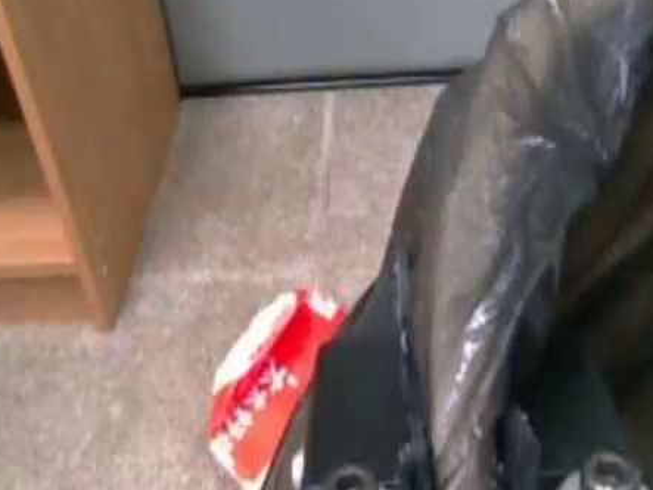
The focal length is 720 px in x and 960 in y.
Which is further off, the red-and-white packet @ <269, 384> or the spot at pixel <195, 173>?
the spot at pixel <195, 173>
Depth-wise, which is further back, the wooden bedside table @ <42, 39> or the spot at pixel <70, 338>?
the spot at pixel <70, 338>
what depth is the spot at pixel <24, 6> at
Give it in centimetres.
60 cm
Camera distance of the spot at pixel <198, 375> (centimetres)?
69 cm
